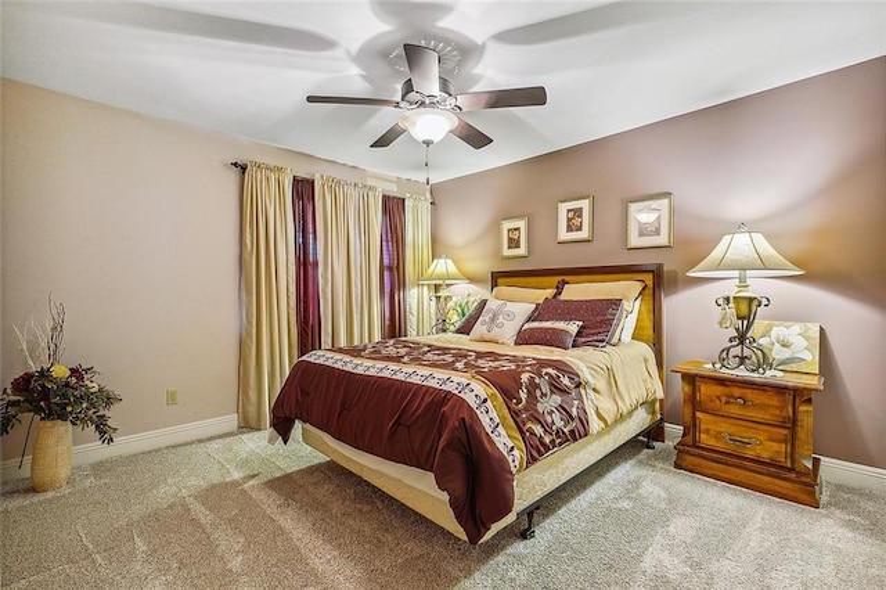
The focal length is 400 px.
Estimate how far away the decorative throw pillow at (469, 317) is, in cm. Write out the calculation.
Edges: (486, 299), (457, 333)
Physical size ≈ 40.4 cm
Size in pixels = √((486 − 457)² + (333 − 299)²) = 45 px
Distance from the camera = focal length × physical size / size in pixels = 400 × 40.4 / 45 = 359.1 cm
